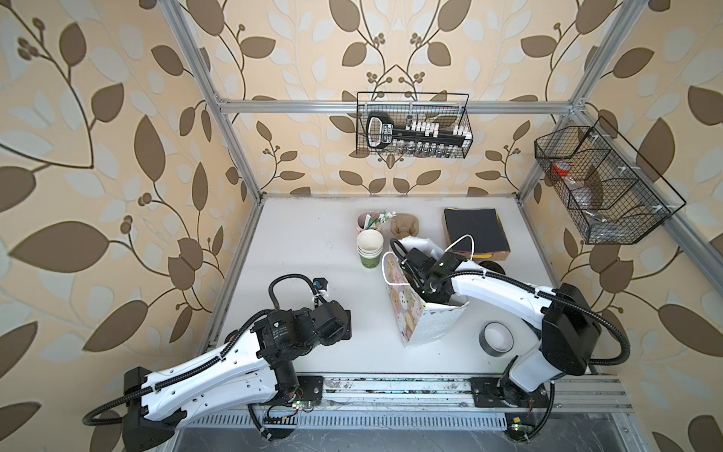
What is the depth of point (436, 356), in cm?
82.4
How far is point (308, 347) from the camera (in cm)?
54.9
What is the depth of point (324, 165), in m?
1.136
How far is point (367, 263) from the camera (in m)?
0.967
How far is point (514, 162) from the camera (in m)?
1.119
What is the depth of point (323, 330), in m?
0.545
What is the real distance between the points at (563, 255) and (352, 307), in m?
0.777
